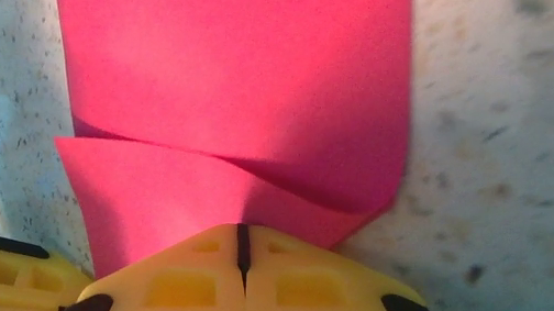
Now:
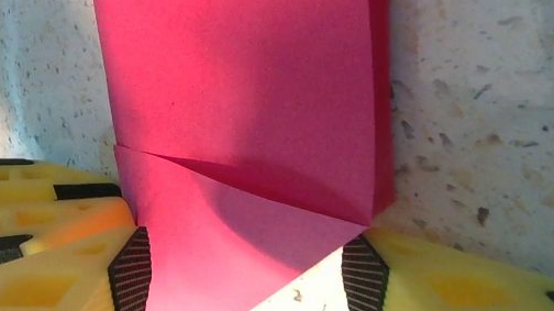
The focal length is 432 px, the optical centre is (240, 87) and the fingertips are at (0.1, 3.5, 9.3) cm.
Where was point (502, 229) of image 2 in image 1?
[497, 293]
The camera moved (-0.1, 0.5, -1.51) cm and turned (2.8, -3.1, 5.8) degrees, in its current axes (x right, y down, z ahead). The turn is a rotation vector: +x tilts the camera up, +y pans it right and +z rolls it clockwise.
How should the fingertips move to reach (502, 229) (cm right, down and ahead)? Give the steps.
Same point in image 1: (497, 293)
Lens distortion: small
Without the rotation = (497, 293) rotated by (-2.8, 3.1, -5.8) degrees = (559, 297)
Disparity in y = 297 - 229 = 68 px
Pixels from centre = 297 - 87 = 210 px
Depth = (focal length * move down - pixels from centre * move ahead) / disparity = (432 * 0.5 - 210 * (-1.51)) / 68 = (216 - (-317.1)) / 68 = 533.1 / 68 = 7.8 cm
Right of the camera = (x - centre x) * depth / focal length = (502 - 240) * 7.8 / 432 = 4.7 cm
Down from the camera = (y - centre y) * depth / focal length = (229 - 87) * 7.8 / 432 = 2.6 cm
Offset = (right, down, depth) - fingertips = (4.7, 2.6, 7.8) - (0.1, 3.5, 9.3) = (4.6, -0.9, -1.5) cm
Between the fingers? maybe
